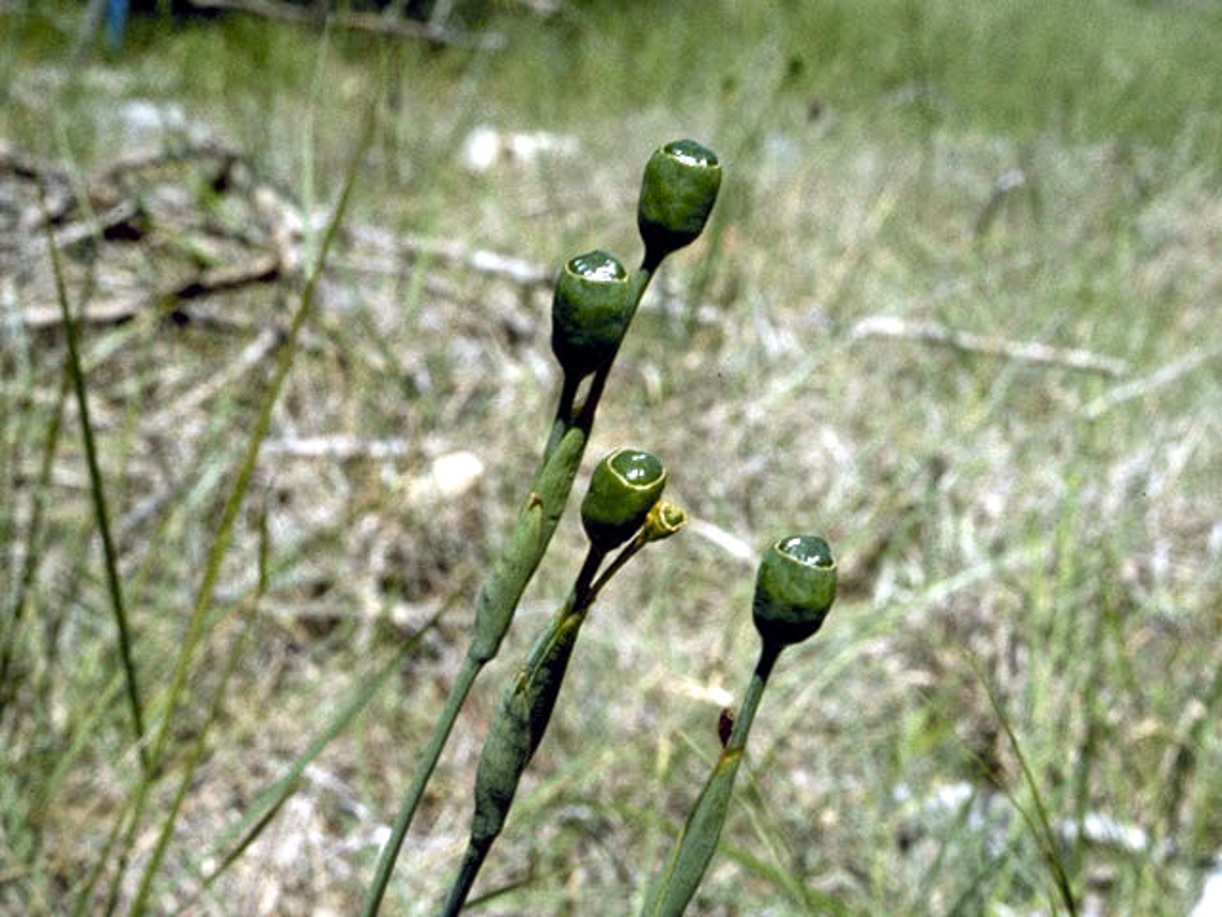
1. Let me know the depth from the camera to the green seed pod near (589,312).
Its depth is about 20 centimeters.
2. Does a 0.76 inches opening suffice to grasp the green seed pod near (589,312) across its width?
yes
